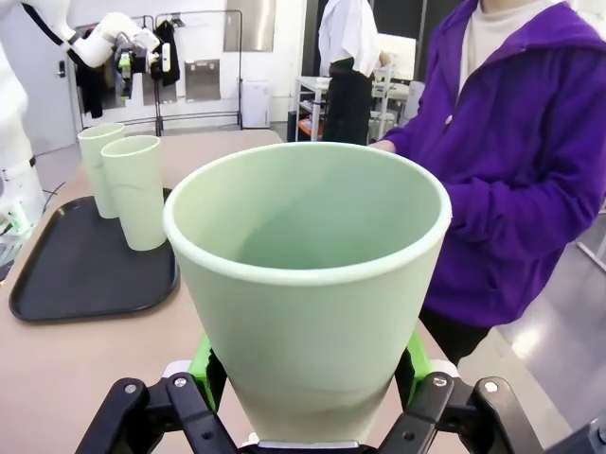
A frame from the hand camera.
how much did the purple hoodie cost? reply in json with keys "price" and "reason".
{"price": null, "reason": "can't tell the price from a photo"}
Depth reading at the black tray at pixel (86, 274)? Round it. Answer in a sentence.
That's 42 cm.
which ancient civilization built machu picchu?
machu picchu was built by the inca.
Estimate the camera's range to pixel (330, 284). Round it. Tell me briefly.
6 cm or so.
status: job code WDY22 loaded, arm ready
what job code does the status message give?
the job code is WDY22.
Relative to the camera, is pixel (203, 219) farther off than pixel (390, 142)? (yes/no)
No
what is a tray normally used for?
it's used for carrying or holding things like food and drinks.
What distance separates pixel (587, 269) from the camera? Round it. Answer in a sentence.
The camera is 216 cm from pixel (587, 269).
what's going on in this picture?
a gripper is holding a pale green cup over a table with a black tray and two more cups, while a person in a purple hoodie stands nearby.
